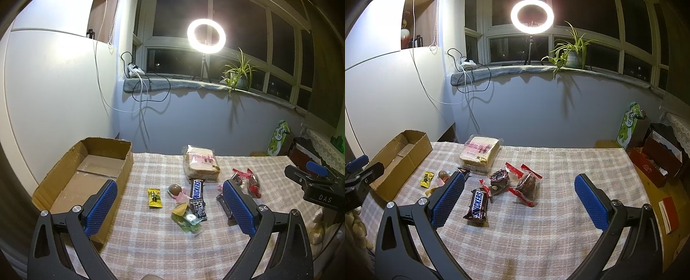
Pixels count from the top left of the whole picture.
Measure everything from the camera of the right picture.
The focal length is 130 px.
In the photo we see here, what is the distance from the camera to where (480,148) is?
1.081 ft

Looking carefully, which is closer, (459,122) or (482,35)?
(459,122)

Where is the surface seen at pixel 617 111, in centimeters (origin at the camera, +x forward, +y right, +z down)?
(65.1, 61.9, -15.7)

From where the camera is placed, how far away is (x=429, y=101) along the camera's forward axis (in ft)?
1.860

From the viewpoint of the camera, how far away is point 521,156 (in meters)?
0.347

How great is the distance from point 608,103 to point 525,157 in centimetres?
64.4

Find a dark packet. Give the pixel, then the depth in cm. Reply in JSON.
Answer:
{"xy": [499, 177], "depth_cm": 25.3}

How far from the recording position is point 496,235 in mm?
177

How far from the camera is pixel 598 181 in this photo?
0.258 meters

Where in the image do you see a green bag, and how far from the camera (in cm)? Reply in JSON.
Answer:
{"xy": [629, 127], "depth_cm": 59.5}

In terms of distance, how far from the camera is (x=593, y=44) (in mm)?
1017

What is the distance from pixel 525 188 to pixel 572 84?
2.001 ft

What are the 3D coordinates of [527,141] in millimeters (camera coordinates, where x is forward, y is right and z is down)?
(843, 58, 34)

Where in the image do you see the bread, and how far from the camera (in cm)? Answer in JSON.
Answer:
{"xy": [481, 151], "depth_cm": 31.2}

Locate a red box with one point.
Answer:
(658, 165)

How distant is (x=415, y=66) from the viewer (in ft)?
1.346

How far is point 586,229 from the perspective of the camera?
168mm

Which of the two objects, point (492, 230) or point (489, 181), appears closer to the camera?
point (492, 230)

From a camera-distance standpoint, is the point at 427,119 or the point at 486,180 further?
the point at 427,119

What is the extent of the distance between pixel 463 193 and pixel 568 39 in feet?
4.943

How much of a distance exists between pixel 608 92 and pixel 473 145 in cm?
74.1
